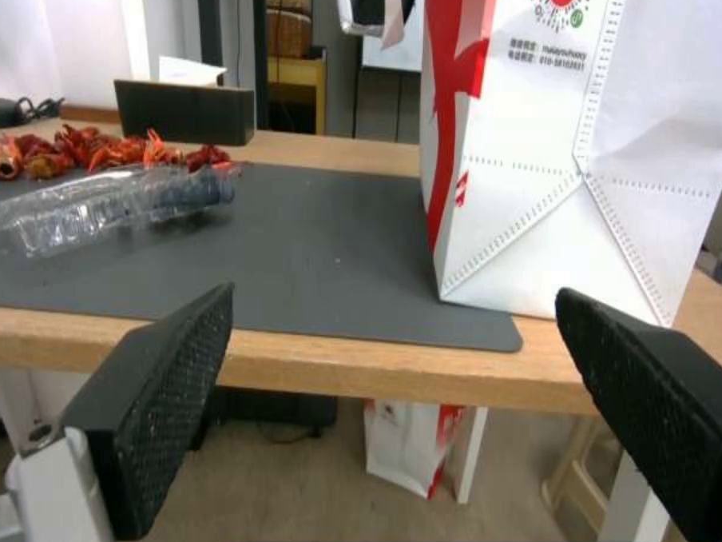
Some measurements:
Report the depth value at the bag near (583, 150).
0.314m

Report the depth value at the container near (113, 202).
0.393m

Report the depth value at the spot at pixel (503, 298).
0.368m

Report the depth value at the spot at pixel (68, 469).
0.061m

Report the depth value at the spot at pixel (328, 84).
2.763m

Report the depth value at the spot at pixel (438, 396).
0.306m

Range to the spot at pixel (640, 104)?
0.300m

